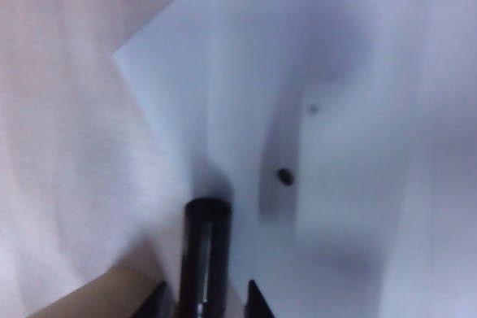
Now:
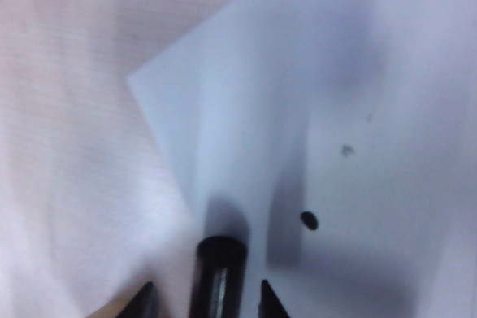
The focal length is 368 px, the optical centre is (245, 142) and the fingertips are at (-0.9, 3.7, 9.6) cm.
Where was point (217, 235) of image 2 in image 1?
[203, 197]
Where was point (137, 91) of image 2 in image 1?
[122, 65]
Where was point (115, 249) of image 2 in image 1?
[112, 218]
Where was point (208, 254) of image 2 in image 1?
[195, 214]
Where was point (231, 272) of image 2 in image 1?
[216, 225]
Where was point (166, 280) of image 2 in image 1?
[161, 244]
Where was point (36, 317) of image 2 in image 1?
[40, 291]
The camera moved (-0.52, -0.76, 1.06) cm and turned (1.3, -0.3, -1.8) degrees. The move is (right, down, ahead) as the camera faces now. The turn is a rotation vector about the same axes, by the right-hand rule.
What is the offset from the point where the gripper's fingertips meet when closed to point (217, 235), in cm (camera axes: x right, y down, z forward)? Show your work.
Same point in image 1: (203, 197)
Lens distortion: small
With the camera's turn undone = (203, 197) rotated by (-1.3, 0.3, 1.8) degrees = (203, 204)
Parallax in y = 204 - 235 = -31 px
Pixels from centre = 204 - 142 = 62 px
Depth = (focal length * move down - pixels from centre * move ahead) / parallax = (368 * (-0.76) - 62 * 1.06) / (-31) = (-279.68 - 65.72) / (-31) = -345.4 / (-31) = 11.1 cm
Right of the camera = (x - centre x) * depth / focal length = (217 - 245) * 11.1 / 368 = -0.8 cm
Down from the camera = (y - centre y) * depth / focal length = (235 - 142) * 11.1 / 368 = 2.8 cm
Offset = (right, down, depth) - fingertips = (-0.8, 2.8, 11.1) - (-0.9, 3.7, 9.6) = (0.1, -0.9, 1.5) cm
Is that point where the fingertips would close? no
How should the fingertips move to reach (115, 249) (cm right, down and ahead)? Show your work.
Same point in image 1: (112, 218)
Lens distortion: small
With the camera's turn undone = (112, 218) rotated by (-1.3, 0.3, 1.8) degrees = (111, 222)
Parallax in y = 222 - 249 = -27 px
Pixels from centre = 222 - 142 = 80 px
Depth = (focal length * move down - pixels from centre * move ahead) / parallax = (368 * (-0.76) - 80 * 1.06) / (-27) = (-279.68 - 84.8) / (-27) = -364.48 / (-27) = 13.5 cm
Right of the camera = (x - centre x) * depth / focal length = (115 - 245) * 13.5 / 368 = -4.8 cm
Down from the camera = (y - centre y) * depth / focal length = (249 - 142) * 13.5 / 368 = 3.9 cm
Offset = (right, down, depth) - fingertips = (-4.8, 3.9, 13.5) - (-0.9, 3.7, 9.6) = (-3.9, 0.2, 3.9) cm
Is that point where the fingertips would close? no
